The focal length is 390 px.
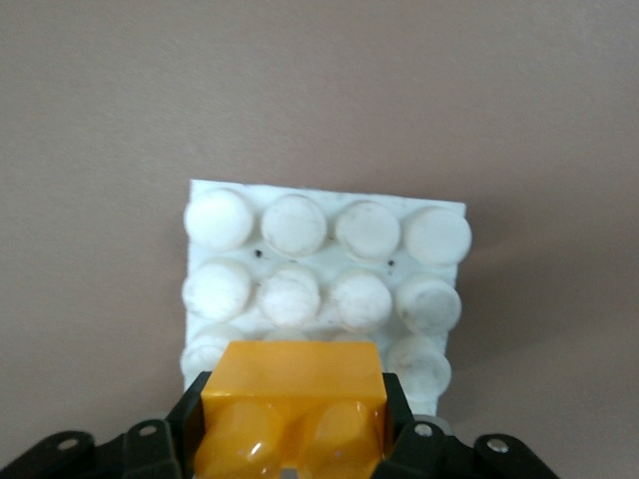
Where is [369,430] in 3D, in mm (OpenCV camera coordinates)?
(15, 59, 121)

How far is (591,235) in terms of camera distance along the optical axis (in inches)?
7.56

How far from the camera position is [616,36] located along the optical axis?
6.98 inches

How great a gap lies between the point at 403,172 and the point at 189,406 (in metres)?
0.133

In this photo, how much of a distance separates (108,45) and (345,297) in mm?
151

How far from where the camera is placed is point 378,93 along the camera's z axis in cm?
17.6

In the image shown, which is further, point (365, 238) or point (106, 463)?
point (365, 238)

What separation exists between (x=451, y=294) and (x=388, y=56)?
11.0 cm

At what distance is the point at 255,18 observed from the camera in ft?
0.552

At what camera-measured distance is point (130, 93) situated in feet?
0.559

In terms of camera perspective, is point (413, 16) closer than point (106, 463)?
No

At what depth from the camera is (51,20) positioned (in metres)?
0.164

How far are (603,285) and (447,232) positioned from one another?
0.100 m

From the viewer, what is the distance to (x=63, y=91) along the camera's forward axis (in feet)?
0.554

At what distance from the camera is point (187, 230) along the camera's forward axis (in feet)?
0.541

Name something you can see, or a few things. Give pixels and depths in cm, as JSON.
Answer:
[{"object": "yellow block", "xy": [292, 409], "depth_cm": 12.8}]

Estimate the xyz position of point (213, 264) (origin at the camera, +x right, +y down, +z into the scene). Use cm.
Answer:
(-4.7, 0.9, 16.7)
